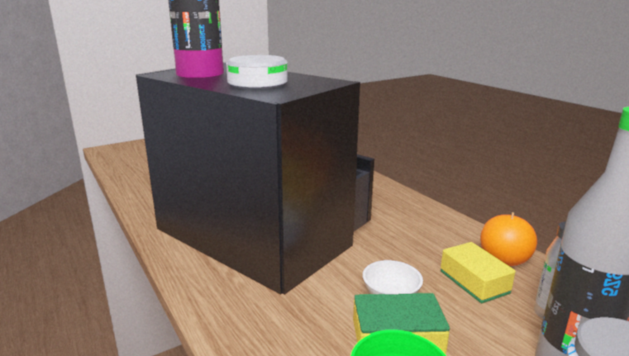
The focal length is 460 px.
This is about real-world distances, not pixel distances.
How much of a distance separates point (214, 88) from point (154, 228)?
33.0 centimetres

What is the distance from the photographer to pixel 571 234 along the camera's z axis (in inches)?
18.67

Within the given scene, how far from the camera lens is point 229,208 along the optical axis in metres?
0.672

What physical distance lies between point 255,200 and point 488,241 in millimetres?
362

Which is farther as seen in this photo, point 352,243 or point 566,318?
point 352,243

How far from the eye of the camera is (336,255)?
747 millimetres

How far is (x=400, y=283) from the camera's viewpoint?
0.674 m

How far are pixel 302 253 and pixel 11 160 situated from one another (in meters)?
2.433

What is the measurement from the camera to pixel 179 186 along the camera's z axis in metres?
0.737

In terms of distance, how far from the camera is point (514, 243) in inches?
27.21

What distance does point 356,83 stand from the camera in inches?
26.30

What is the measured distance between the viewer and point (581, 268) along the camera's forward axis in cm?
46.8

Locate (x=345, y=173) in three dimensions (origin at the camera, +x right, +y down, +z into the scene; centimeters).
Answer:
(4.8, -0.6, 70.7)

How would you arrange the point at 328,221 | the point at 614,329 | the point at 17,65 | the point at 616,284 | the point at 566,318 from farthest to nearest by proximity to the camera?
the point at 17,65 → the point at 328,221 → the point at 566,318 → the point at 616,284 → the point at 614,329

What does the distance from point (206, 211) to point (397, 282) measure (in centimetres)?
30.8

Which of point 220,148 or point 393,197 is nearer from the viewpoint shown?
point 220,148

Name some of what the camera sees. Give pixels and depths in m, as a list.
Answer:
- bowl (392, 277): 0.681 m
- sponge (477, 272): 0.645 m
- can (257, 72): 0.614 m
- bottle (602, 244): 0.447 m

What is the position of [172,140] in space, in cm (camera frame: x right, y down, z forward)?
(-22.0, -5.9, 71.1)
